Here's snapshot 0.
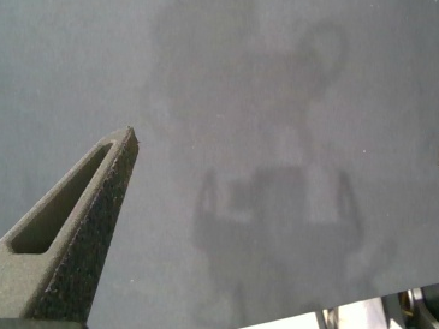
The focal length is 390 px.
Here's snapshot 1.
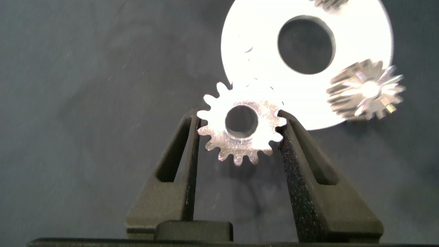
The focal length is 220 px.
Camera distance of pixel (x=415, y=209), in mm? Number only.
187

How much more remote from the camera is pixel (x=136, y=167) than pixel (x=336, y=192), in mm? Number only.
113

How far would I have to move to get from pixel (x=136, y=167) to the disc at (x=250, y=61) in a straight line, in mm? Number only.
128

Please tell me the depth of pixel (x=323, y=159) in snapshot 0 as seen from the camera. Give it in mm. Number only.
309

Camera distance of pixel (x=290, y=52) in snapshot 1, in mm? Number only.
187

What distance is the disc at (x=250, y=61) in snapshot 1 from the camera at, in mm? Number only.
180

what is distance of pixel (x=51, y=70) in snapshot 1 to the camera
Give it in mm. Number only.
189

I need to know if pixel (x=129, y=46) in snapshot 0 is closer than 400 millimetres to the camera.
Yes.

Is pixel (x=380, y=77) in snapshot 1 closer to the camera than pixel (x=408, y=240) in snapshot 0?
Yes.

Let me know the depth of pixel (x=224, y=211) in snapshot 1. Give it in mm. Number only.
187

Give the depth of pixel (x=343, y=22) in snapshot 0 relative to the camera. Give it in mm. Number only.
305

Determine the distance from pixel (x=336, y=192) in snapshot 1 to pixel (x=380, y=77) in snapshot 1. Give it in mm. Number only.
123

